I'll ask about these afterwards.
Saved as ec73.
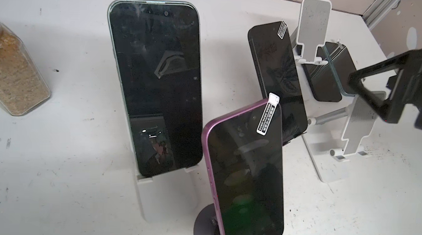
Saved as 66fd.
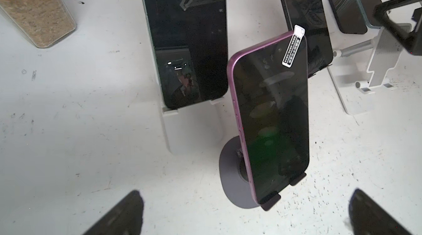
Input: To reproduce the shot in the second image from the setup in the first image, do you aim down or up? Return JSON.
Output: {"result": "down"}
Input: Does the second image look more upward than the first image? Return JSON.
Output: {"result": "no"}
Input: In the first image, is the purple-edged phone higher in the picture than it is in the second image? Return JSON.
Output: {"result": "no"}
